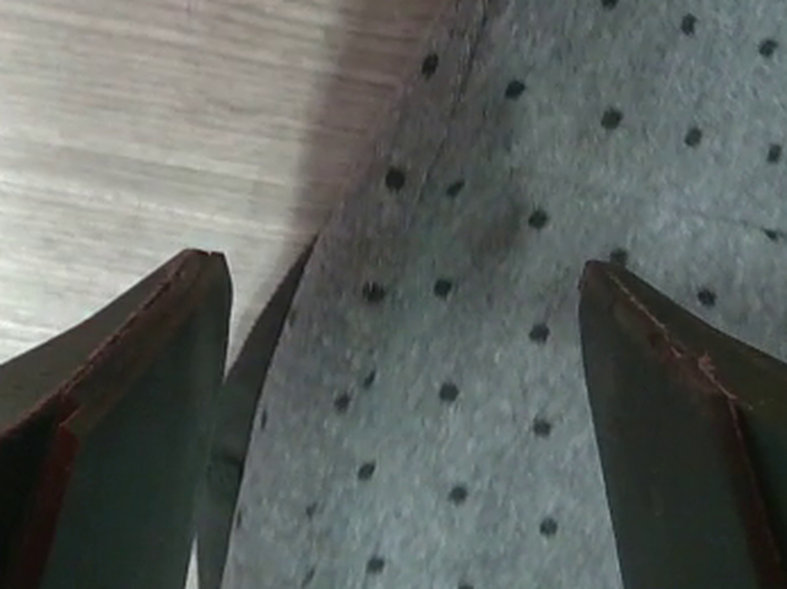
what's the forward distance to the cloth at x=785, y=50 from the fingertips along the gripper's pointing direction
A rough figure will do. 55mm
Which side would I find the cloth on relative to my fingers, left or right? right
